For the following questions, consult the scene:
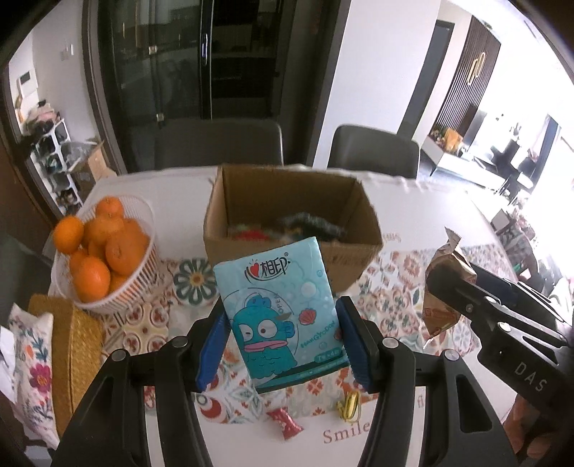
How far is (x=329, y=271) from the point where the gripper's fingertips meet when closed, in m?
0.19

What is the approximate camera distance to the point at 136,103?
3.292 feet

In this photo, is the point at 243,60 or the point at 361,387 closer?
the point at 361,387

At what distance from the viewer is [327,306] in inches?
3.94

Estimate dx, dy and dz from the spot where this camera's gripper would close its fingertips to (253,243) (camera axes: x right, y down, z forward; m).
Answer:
(-0.035, -0.035, 0.122)

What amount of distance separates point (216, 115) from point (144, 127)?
126.4 centimetres

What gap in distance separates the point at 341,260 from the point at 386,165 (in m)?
0.56

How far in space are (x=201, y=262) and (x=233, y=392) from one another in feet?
0.78

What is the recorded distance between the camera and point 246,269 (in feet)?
0.33

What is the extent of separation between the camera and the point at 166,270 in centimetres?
37.2

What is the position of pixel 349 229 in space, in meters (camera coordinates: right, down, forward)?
(0.116, -0.027, 0.380)

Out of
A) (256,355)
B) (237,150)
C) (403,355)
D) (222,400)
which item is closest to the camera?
(403,355)

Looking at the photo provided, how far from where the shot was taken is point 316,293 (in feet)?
0.33

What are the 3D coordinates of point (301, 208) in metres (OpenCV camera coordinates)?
(0.031, -0.066, 0.407)

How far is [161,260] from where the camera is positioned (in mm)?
381

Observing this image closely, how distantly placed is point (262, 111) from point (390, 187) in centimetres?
232.1

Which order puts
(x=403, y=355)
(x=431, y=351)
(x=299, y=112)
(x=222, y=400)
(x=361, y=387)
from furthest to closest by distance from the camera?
(x=299, y=112), (x=431, y=351), (x=361, y=387), (x=222, y=400), (x=403, y=355)

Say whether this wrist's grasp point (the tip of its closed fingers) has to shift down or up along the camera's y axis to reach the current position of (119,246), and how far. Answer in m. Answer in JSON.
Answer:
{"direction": "up", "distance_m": 0.031}

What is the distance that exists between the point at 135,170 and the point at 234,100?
1862mm

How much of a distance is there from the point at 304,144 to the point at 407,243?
1.31 meters

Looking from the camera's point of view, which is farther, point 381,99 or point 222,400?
point 381,99

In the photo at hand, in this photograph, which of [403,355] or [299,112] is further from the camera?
[299,112]

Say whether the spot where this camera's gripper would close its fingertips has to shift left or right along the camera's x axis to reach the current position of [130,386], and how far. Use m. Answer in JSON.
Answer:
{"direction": "left", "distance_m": 0.056}

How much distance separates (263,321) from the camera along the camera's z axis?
0.10m

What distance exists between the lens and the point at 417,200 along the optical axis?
0.60 meters

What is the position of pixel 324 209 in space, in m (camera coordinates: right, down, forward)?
(0.076, -0.066, 0.409)

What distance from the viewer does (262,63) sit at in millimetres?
2168
